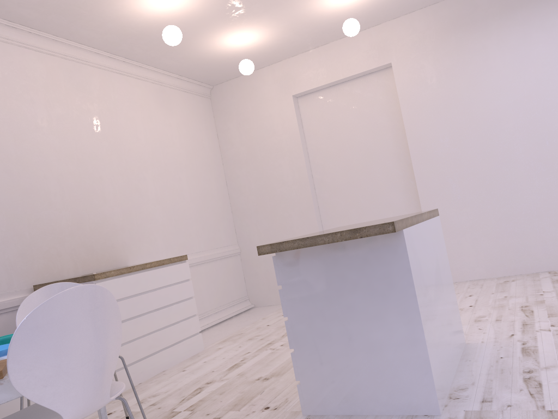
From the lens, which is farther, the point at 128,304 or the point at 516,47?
the point at 516,47

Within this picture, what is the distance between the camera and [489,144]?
4923 millimetres

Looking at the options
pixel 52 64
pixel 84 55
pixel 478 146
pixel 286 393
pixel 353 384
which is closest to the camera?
pixel 353 384

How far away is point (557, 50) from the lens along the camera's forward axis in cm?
462

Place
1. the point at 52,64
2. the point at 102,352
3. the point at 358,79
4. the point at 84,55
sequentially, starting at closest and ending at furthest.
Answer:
the point at 102,352, the point at 52,64, the point at 84,55, the point at 358,79

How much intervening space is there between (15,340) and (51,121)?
125 inches

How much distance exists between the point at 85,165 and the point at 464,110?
3779 mm

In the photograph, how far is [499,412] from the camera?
1.96 m

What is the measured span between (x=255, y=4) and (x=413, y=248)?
121 inches

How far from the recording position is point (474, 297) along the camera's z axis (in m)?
4.23

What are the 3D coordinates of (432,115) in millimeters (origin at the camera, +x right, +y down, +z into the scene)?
(1638, -998, 5159)

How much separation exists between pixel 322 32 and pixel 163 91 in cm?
192

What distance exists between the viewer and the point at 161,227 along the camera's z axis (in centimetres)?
507

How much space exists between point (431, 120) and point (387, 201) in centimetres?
101

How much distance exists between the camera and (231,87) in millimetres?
6257

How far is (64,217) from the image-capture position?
13.2 ft

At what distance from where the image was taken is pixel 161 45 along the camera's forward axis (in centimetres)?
482

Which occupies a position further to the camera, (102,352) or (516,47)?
(516,47)

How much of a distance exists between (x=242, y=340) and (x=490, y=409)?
260cm

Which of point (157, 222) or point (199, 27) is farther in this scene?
point (157, 222)

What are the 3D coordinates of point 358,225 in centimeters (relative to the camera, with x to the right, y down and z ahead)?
(43, 8, 263)

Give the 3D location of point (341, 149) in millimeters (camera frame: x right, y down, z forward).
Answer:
(746, -713, 5776)

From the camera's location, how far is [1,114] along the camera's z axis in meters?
3.71
